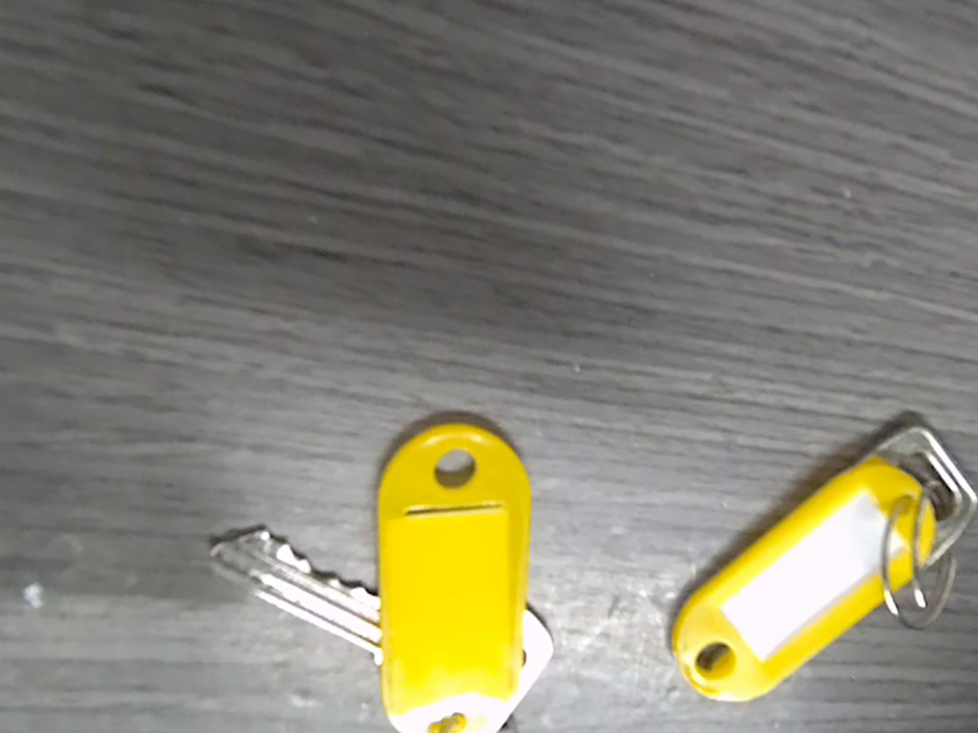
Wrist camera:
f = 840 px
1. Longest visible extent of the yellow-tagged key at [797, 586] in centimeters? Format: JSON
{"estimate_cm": 5.6}
